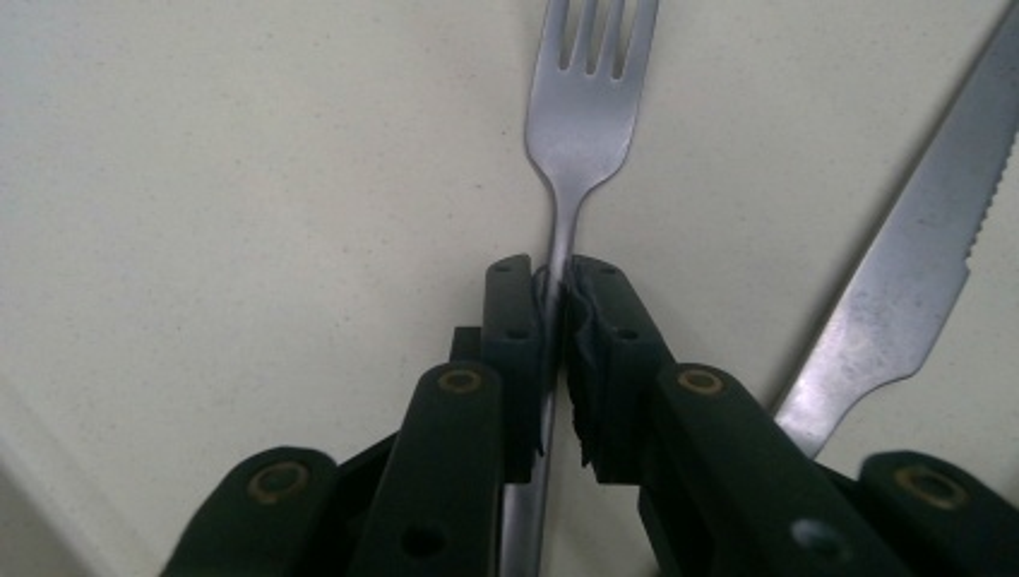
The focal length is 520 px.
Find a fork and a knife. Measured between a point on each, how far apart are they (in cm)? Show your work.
Fork: at (577, 109), depth ≈ 11.4 cm
Knife: at (897, 308), depth ≈ 10.8 cm
Gap across the image ≈ 7.9 cm
Depth gap = 11.4 - 10.8 = 0.6 cm
Distance = sqrt(gap across the image^2 + depth gap^2) = sqrt(7.9^2 + 0.6^2) = 7.9 cm
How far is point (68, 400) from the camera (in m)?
0.113
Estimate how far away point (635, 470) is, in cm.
8.0
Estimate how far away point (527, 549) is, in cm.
9.8
